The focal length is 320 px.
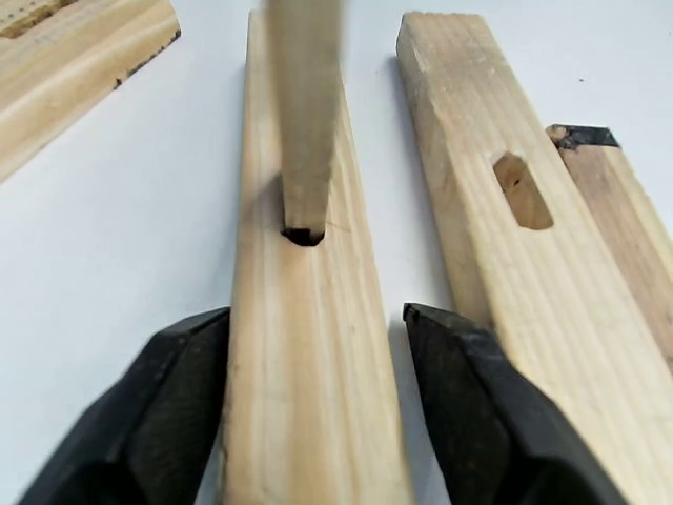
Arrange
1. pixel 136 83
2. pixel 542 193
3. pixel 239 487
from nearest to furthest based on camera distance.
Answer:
1. pixel 239 487
2. pixel 542 193
3. pixel 136 83

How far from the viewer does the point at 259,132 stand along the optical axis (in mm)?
112

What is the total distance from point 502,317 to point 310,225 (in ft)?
0.185

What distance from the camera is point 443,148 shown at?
118 millimetres

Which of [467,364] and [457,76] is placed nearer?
[467,364]

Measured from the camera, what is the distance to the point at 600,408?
0.247 ft

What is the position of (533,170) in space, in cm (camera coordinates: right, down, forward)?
(6.9, -3.7, 11.0)

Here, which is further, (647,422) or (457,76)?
(457,76)

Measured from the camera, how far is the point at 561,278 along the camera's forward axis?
9.1 centimetres

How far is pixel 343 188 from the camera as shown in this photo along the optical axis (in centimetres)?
10.3

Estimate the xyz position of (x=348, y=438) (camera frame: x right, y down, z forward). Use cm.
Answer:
(0.3, 3.5, 6.9)

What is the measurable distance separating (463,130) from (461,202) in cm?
3.4

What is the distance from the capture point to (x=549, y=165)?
0.112 meters

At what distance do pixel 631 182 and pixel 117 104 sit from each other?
22.6 cm

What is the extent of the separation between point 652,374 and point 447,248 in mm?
63

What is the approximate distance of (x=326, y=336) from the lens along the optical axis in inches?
3.11

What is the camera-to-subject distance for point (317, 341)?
7.9 centimetres

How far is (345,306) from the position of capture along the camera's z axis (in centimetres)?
8.1

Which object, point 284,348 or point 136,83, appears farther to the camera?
point 136,83

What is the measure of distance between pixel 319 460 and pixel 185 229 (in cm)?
9.6

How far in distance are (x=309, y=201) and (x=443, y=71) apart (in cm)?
10.9

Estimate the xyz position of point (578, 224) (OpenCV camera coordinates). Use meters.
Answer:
(0.077, -0.017, 0.100)

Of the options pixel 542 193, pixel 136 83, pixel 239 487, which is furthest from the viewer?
pixel 136 83
